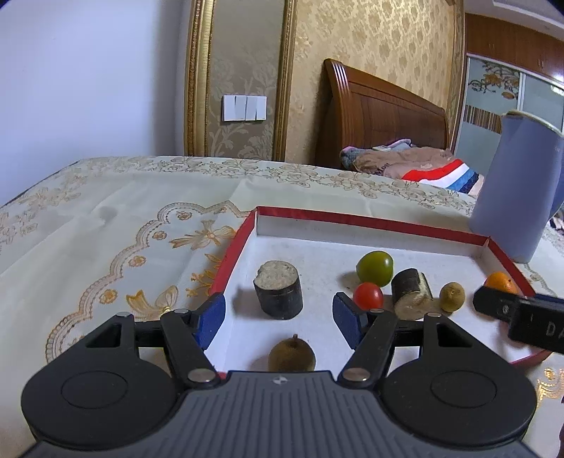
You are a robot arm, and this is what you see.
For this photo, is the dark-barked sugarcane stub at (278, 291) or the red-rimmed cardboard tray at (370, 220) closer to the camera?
The dark-barked sugarcane stub is nearer.
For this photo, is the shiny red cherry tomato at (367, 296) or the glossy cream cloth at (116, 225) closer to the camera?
The shiny red cherry tomato is nearer.
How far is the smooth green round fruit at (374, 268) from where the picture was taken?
About 22.2 centimeters.
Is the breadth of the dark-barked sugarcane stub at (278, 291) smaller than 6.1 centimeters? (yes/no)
Yes
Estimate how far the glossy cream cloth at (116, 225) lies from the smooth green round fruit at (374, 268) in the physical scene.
About 30.3 centimeters.
